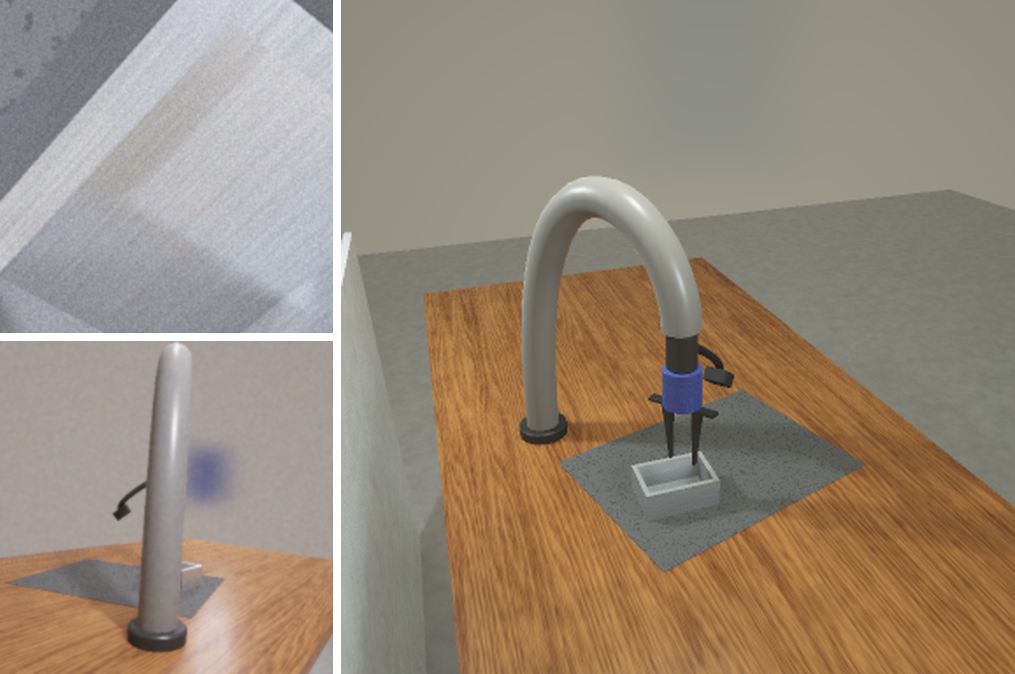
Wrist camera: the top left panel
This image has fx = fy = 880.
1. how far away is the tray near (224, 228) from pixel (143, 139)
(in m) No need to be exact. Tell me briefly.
Straight line: 0.03m.
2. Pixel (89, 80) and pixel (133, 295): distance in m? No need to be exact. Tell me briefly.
Estimated: 0.09m.
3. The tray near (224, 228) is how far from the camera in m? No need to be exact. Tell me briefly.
0.20m, roughly.
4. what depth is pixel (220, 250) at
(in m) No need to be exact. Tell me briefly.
0.20m.
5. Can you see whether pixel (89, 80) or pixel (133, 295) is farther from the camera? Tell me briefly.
That would be pixel (133, 295).
